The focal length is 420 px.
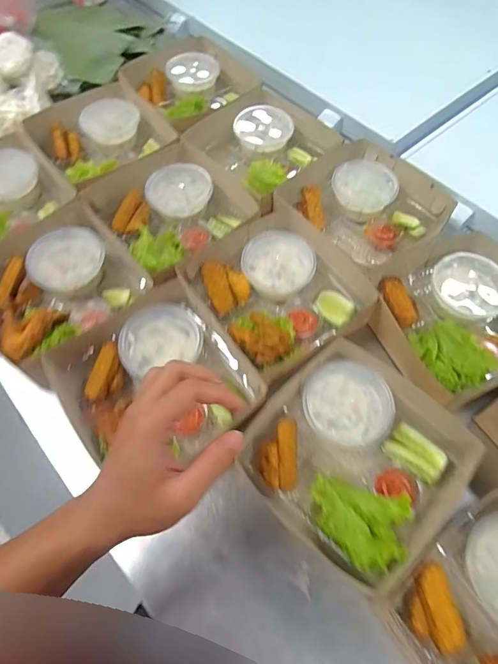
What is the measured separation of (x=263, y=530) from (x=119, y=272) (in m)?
0.428

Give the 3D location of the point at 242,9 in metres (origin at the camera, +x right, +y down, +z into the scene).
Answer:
(-0.017, -0.922, 1.199)

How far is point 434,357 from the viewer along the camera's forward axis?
0.556 m

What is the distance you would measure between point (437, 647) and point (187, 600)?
25.5cm

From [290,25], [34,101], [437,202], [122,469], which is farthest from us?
[290,25]

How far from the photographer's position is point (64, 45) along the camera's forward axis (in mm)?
865

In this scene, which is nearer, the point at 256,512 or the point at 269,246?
the point at 256,512

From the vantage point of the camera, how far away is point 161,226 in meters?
0.702

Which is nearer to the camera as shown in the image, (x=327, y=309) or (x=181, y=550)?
(x=181, y=550)

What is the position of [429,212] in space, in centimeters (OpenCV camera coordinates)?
(29.3, -19.5, 68.2)

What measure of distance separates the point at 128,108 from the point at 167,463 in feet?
2.297

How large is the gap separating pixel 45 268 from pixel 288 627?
542 mm

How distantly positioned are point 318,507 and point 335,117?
30.71 inches

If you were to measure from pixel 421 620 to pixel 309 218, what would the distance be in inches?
21.20

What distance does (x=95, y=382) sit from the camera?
535 mm

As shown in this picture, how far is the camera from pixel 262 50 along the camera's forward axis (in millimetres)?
1222

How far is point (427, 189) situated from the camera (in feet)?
2.209

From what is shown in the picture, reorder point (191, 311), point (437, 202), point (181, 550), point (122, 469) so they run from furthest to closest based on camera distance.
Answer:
1. point (437, 202)
2. point (191, 311)
3. point (181, 550)
4. point (122, 469)

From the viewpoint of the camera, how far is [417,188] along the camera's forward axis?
0.684 m

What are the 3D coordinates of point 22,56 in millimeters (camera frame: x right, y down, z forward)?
(-416, -506, 771)

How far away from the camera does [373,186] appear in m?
0.682

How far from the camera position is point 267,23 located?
120.7cm
